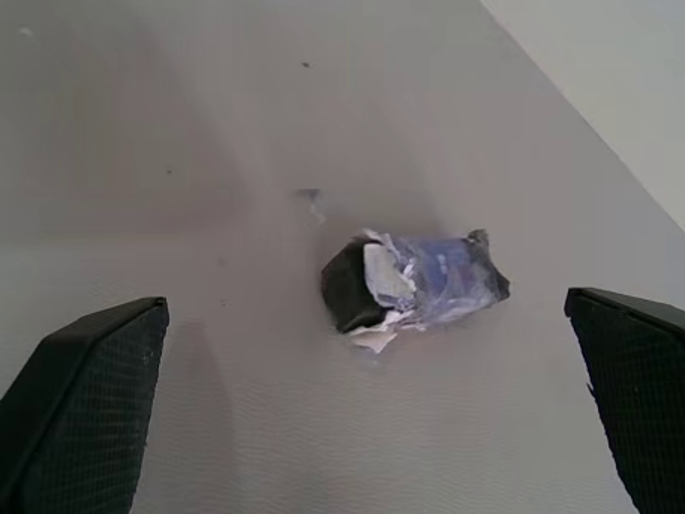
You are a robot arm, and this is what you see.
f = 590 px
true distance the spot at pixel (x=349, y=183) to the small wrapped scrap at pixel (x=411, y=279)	3.9 centimeters.
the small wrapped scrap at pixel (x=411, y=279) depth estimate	12.1 centimeters.
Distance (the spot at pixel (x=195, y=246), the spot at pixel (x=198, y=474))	4.6 centimeters.
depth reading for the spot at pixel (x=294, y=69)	16.0 centimeters.
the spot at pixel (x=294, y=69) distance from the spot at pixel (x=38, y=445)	12.4 centimeters.
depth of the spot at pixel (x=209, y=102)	14.3 centimeters.
